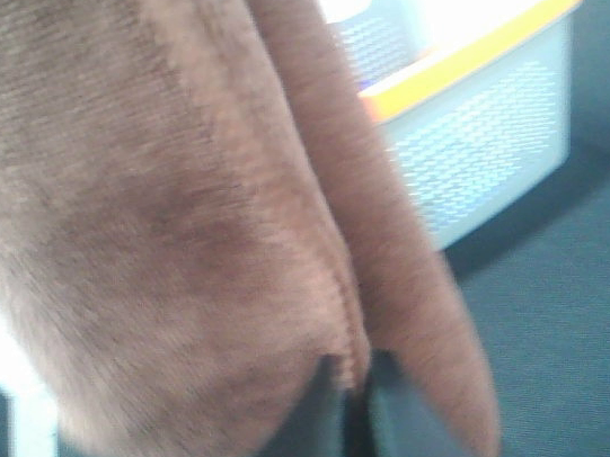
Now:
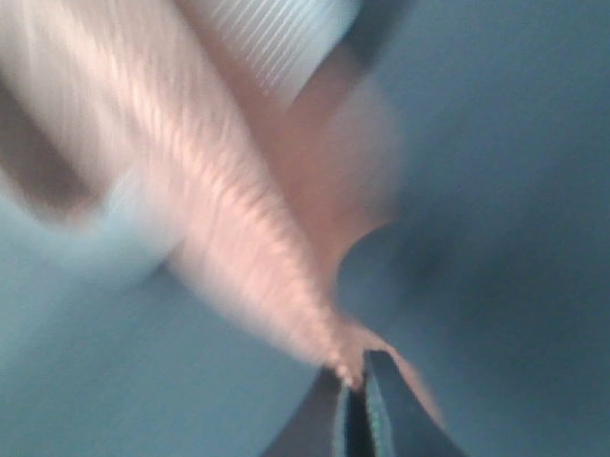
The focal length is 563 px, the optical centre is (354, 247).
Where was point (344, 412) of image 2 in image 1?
on the gripper
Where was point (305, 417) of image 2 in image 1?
on the gripper
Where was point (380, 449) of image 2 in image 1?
on the gripper
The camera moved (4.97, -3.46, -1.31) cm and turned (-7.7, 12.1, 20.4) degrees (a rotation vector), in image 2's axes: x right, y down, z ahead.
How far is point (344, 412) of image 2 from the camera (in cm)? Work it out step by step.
In image 1: it moves with the camera, so can't triangulate
Depth by eye ≈ 9.4 cm
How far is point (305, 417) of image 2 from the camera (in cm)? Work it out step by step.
In image 1: it moves with the camera, so can't triangulate
Depth by eye ≈ 9.0 cm
